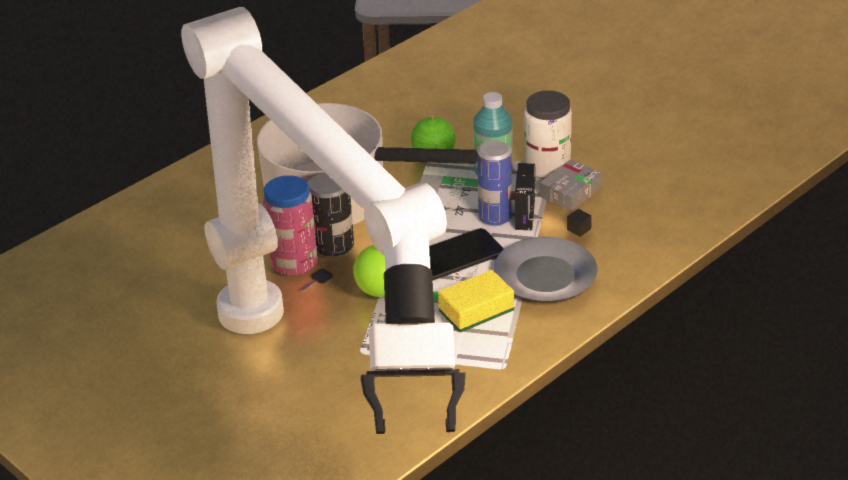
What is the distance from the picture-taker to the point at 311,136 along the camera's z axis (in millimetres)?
2032

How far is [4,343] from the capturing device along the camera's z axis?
233.9 cm

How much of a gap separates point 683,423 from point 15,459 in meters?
1.442

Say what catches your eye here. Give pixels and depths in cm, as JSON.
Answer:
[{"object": "sponge", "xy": [476, 301], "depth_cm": 231.6}, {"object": "key", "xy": [319, 278], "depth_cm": 243.0}]

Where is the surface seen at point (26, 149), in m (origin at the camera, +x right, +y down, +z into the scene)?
(-0.994, -0.226, 3.977)

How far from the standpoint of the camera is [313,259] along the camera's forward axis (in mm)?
2441

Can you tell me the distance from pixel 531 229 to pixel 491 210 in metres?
0.071

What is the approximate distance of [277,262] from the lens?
2429mm

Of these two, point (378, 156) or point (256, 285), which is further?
point (378, 156)

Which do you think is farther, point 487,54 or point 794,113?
point 487,54

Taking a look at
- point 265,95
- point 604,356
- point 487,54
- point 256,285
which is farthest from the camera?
point 604,356

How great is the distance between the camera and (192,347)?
231.7 centimetres

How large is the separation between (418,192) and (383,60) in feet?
3.126

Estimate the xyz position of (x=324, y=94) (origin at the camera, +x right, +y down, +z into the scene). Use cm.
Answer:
(-17.9, -26.1, 285.7)

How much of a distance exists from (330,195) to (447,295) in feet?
0.791

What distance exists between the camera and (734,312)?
338.3 centimetres

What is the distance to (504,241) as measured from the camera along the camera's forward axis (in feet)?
8.177

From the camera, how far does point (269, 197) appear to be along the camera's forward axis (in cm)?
236.3
